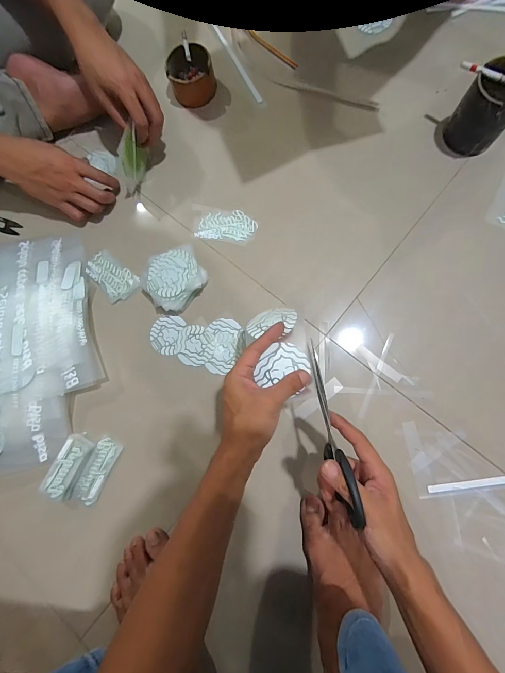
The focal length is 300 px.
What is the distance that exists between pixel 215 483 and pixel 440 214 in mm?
527

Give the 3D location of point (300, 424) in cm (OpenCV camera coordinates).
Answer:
(7.6, 13.8, 47.9)

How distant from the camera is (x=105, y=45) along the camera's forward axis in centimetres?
43.8

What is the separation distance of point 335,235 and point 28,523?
700 millimetres

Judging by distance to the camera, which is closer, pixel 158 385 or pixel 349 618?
pixel 349 618

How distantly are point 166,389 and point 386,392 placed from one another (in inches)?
13.87

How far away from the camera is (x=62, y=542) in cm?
49.2

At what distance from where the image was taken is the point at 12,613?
1.634 feet

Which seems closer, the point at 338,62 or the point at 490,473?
the point at 490,473

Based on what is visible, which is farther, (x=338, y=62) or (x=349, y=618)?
(x=338, y=62)

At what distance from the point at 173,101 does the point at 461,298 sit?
633 millimetres

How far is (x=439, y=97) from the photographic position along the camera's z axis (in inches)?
21.02

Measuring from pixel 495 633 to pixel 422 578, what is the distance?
0.248 m

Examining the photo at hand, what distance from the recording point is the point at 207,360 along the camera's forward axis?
1.657 feet

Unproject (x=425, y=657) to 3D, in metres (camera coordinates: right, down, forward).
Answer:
(0.165, 0.306, 0.290)

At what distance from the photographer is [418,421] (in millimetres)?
459

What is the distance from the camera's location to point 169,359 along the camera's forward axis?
512mm

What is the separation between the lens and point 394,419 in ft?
1.522

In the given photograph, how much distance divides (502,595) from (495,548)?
0.057 metres

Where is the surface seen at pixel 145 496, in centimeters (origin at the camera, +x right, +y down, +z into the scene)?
(-16.8, 25.1, 47.6)

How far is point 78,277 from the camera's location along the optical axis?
0.533 m

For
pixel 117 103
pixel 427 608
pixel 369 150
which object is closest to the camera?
pixel 427 608

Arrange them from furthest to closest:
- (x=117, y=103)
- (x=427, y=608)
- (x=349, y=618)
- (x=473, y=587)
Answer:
1. (x=117, y=103)
2. (x=473, y=587)
3. (x=349, y=618)
4. (x=427, y=608)
